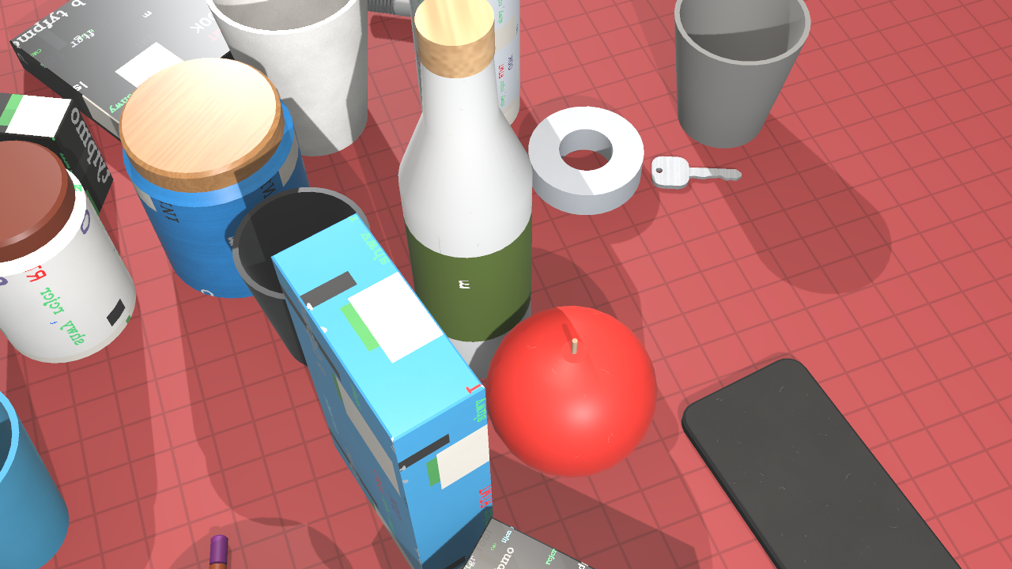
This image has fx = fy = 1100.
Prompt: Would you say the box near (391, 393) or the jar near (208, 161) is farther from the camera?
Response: jar

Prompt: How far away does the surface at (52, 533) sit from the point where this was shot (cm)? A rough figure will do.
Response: 53

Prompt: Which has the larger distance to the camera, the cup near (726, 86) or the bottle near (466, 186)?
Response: cup

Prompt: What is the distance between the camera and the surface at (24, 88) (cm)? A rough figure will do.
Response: 71

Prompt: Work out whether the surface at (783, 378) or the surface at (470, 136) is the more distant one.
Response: surface at (783, 378)

